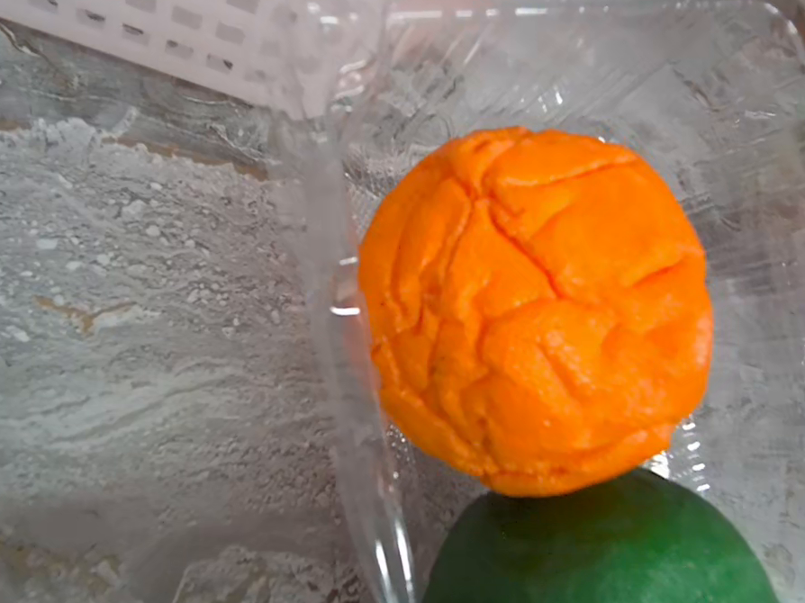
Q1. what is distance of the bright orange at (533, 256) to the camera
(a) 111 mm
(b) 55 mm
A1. a

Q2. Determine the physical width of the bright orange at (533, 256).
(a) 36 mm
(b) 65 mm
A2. b

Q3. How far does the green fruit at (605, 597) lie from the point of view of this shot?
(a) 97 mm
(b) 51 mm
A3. a

